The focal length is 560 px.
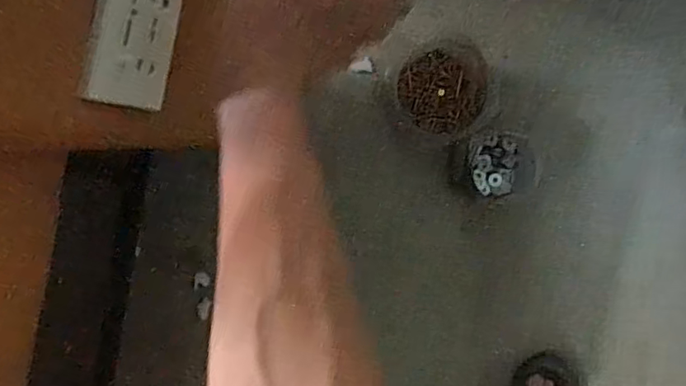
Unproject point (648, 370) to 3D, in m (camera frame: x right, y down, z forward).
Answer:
(0.512, 0.298, 0.930)

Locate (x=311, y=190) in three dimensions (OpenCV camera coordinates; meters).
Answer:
(-0.015, -0.001, 0.269)

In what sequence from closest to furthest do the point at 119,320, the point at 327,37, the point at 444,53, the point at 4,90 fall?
the point at 4,90
the point at 327,37
the point at 119,320
the point at 444,53

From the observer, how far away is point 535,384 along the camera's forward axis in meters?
0.845

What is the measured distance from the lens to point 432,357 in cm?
87.5

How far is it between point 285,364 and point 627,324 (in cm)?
88.0

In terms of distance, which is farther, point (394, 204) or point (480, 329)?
point (480, 329)

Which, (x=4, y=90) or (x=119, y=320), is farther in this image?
(x=119, y=320)

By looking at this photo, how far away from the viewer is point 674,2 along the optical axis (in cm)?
77.0

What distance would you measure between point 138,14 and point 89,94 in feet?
0.174

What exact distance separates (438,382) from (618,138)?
45.9cm

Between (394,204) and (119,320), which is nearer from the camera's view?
(119,320)

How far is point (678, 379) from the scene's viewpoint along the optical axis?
0.895 m

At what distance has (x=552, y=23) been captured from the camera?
0.787 m

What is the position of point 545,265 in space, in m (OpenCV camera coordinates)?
(0.309, 0.112, 0.849)

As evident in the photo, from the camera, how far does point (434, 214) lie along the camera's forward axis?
795 mm

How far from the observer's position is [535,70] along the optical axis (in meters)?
0.806

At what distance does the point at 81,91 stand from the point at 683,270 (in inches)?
35.40

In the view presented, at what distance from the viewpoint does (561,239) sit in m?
0.848

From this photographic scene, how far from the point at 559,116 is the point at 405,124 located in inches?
9.41

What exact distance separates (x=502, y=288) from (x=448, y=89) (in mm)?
326

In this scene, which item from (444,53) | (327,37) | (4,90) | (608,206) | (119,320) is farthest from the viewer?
(608,206)

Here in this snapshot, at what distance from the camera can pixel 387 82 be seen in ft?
2.555
